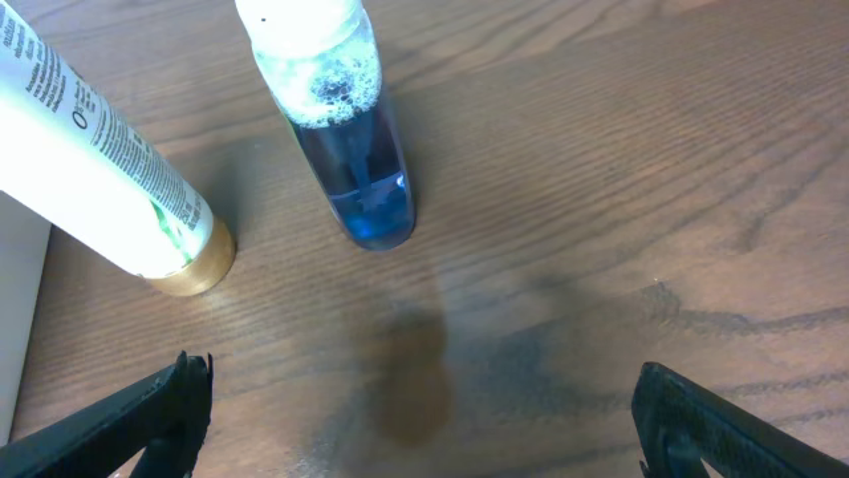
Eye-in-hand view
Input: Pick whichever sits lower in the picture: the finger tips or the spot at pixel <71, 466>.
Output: the spot at pixel <71, 466>
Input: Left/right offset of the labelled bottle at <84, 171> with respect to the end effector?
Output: 4.8 inches left
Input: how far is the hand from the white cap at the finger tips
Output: 4.3 inches
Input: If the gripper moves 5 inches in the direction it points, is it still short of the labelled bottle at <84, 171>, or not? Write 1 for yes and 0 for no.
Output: 0
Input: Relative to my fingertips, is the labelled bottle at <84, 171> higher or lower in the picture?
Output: higher
